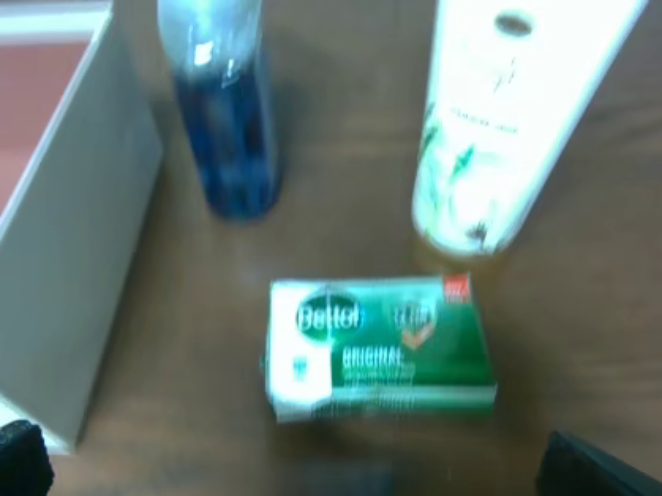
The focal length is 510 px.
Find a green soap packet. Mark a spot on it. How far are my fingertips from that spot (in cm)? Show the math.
Where the fingertips would meet: at (285, 470), depth ≈ 9.5 cm
Green soap packet: at (376, 348), depth ≈ 19.8 cm
Ahead = object depth - fingertip depth = 19.8 - 9.5 = 10.3 cm
Right of the fingertips ≈ 3.5 cm
Down from the fingertips ≈ -0.9 cm
Distance = sqrt(ahead^2 + right^2 + down^2) = sqrt(10.3^2 + 3.5^2 + (-0.9)^2) = 10.9 cm
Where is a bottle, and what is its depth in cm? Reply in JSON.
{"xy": [212, 29], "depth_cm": 20.3}
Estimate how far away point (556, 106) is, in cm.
16.0
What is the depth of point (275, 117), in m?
0.333
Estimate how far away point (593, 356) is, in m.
0.221
